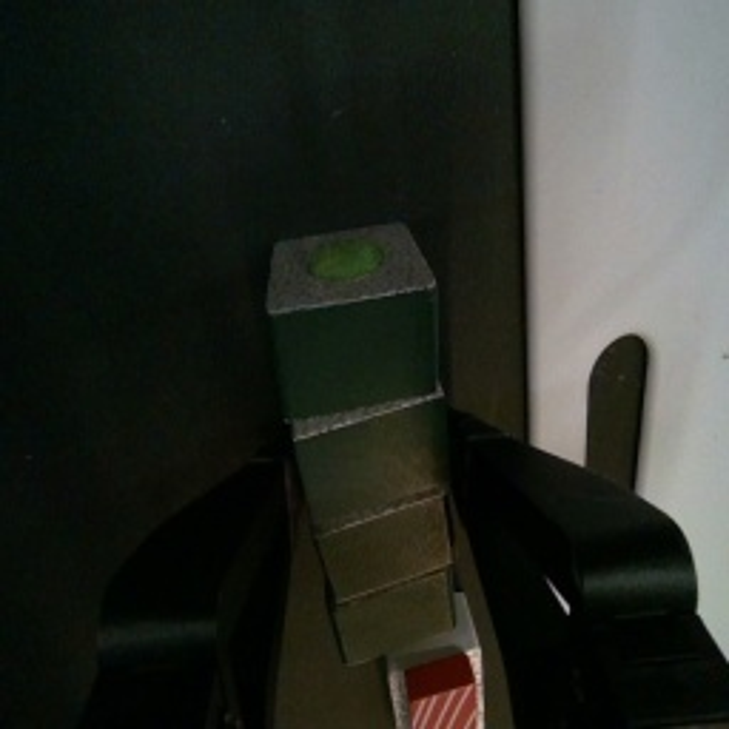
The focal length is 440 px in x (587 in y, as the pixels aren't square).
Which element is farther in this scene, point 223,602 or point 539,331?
point 539,331

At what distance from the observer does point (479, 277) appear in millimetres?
127

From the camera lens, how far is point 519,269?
12.7cm

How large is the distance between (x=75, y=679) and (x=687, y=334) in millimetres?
238

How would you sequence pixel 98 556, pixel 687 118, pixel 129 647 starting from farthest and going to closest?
pixel 98 556 > pixel 687 118 > pixel 129 647

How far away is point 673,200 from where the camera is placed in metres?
0.124

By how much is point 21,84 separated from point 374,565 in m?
0.117

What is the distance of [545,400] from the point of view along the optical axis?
14.5 cm

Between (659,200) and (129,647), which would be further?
(659,200)

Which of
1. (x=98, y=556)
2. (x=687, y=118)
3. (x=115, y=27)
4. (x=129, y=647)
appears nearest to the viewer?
(x=129, y=647)

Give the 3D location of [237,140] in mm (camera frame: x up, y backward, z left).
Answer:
(41, -105, 28)

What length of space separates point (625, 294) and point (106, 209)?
146 millimetres

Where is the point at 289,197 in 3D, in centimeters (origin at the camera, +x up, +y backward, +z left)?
(3.2, -11.2, 1.7)

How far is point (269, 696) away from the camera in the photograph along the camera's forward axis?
0.328ft

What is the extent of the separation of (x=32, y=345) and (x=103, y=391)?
0.019 metres

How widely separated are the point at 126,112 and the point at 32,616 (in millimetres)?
136

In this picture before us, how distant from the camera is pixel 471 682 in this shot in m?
0.153

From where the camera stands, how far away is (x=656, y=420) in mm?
155

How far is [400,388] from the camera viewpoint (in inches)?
3.90

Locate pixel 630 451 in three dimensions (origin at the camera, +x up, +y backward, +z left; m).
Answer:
(-0.023, -0.160, -0.100)

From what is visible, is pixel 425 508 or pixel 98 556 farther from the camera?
pixel 98 556

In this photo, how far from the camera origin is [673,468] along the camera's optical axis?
166 millimetres

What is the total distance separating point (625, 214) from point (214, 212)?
112 mm
